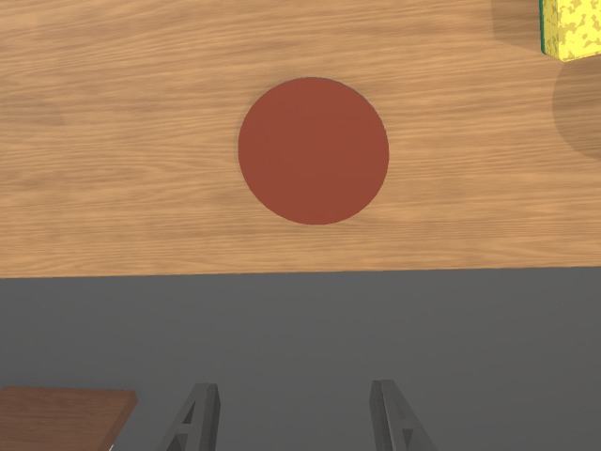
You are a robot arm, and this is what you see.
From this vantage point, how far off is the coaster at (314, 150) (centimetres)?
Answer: Close to 30.1 cm.
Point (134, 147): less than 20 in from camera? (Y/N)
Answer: Y
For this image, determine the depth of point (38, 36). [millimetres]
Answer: Somewhere near 300 mm.
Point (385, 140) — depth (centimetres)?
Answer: 29.0 cm or so.
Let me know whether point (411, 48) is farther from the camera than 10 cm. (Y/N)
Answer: Y
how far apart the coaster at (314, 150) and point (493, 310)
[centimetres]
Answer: Estimated: 112.3 cm.
